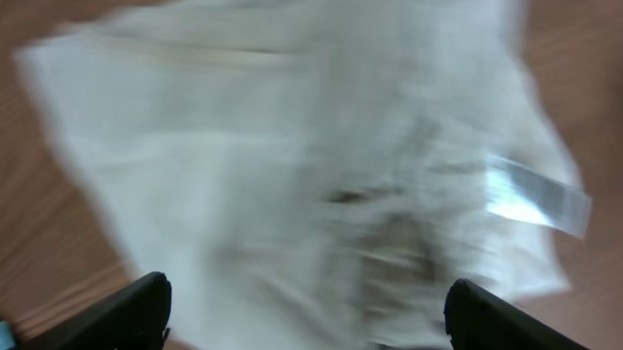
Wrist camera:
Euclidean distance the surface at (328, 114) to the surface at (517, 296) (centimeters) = 20.6
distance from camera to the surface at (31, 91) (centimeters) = 24.9
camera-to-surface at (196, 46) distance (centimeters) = 23.2
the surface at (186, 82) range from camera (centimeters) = 23.8
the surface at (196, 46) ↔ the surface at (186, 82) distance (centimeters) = 2.6
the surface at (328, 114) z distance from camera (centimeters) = 23.5
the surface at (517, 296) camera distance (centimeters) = 25.6
